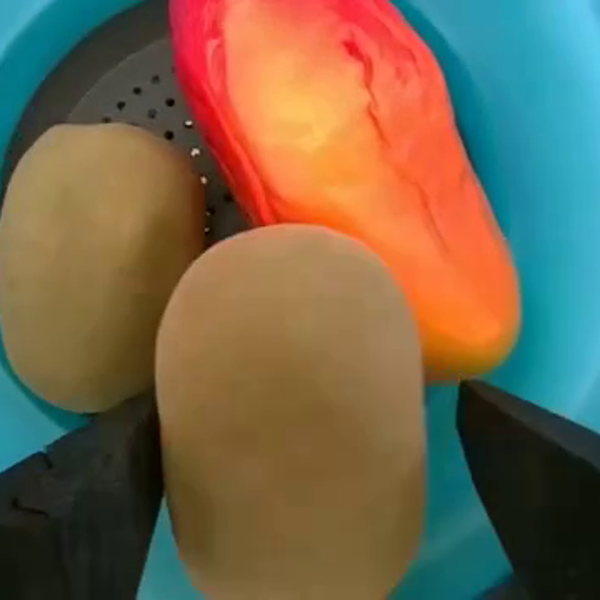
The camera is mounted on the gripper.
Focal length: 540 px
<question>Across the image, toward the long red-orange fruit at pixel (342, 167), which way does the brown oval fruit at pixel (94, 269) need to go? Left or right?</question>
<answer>Right</answer>
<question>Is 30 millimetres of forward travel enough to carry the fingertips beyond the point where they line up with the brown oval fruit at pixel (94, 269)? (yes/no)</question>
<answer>Yes</answer>
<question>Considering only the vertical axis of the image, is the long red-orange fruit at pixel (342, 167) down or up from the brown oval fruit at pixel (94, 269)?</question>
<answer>Up</answer>
